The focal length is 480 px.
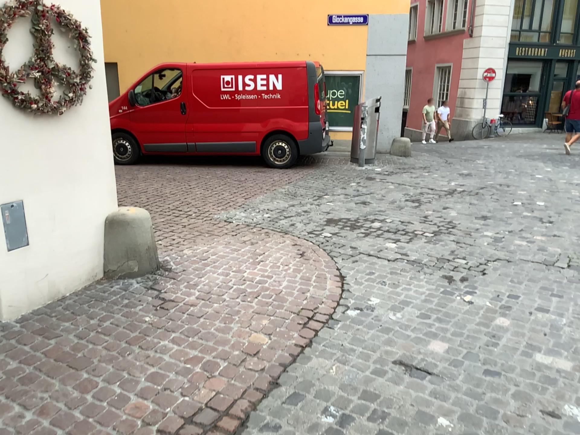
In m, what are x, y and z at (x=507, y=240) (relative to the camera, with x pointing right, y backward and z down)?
(2.15, -4.66, 0.22)

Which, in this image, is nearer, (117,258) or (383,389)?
(383,389)

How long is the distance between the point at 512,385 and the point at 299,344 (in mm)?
1134

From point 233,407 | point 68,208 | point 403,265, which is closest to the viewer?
point 233,407

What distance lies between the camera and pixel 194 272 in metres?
3.77

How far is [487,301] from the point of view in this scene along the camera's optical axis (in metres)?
3.32

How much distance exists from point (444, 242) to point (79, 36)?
3529 mm

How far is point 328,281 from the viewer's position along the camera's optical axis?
3717 millimetres

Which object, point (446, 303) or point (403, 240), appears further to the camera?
point (403, 240)

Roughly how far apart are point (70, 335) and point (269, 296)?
4.24ft

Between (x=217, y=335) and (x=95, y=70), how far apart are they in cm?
199

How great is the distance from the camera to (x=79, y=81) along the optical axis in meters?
3.19

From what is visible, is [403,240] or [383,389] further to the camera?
[403,240]

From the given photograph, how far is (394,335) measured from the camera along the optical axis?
2.89 metres

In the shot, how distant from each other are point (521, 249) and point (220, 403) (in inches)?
130

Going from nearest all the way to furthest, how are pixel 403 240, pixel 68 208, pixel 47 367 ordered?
pixel 47 367, pixel 68 208, pixel 403 240

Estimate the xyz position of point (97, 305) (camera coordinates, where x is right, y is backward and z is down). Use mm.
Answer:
(-1248, -3193, 586)

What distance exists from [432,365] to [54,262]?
248 centimetres

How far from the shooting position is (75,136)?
324cm

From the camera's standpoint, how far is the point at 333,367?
2578 millimetres

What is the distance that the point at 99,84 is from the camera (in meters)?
3.37

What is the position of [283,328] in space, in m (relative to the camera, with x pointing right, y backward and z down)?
(-0.01, -2.98, 0.69)

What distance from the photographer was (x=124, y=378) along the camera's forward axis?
8.06 feet
